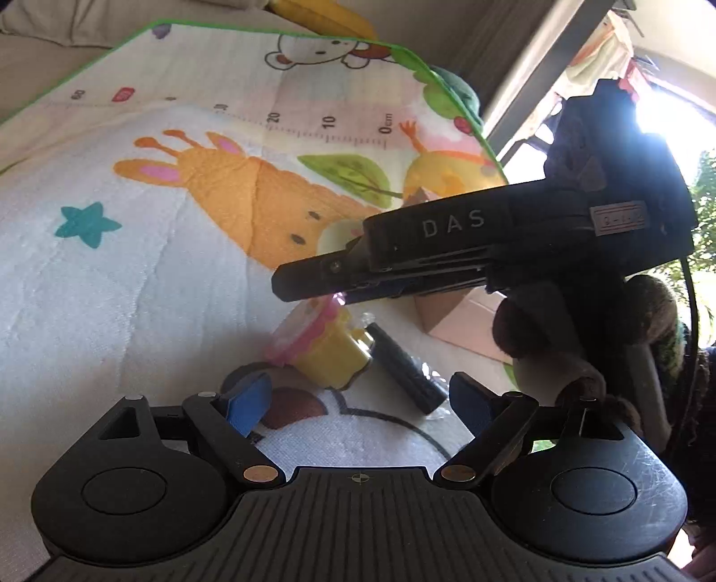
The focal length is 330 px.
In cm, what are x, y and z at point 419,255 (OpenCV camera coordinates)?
(2.0, -1.3, 10.8)

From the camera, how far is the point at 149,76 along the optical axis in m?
0.449

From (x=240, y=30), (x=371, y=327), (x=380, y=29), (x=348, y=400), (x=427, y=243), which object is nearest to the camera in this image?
(x=427, y=243)

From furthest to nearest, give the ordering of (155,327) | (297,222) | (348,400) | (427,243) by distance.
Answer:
1. (297,222)
2. (348,400)
3. (155,327)
4. (427,243)

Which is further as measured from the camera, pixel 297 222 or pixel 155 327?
pixel 297 222

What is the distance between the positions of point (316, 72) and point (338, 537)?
0.696 meters

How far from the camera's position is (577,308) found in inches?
4.61

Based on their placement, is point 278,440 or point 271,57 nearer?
point 278,440

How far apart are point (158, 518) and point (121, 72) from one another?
738mm

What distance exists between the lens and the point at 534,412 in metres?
0.086

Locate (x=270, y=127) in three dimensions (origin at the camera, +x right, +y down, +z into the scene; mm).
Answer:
(-150, -285, 504)

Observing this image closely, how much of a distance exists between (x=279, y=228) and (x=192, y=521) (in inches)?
10.50

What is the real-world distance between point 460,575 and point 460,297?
0.827 feet

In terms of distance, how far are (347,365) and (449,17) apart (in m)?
1.491

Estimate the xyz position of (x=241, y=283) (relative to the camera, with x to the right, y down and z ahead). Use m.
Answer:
(-0.078, -0.008, 0.214)

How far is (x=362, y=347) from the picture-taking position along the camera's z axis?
182 millimetres

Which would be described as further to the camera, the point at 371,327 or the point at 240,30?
the point at 240,30

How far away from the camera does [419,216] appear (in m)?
0.107

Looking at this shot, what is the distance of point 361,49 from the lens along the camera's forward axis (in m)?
0.565

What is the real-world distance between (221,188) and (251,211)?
0.117 ft

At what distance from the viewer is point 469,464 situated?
0.063 meters

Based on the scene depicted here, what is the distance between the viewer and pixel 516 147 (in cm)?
303.3

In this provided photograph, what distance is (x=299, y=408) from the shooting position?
172mm
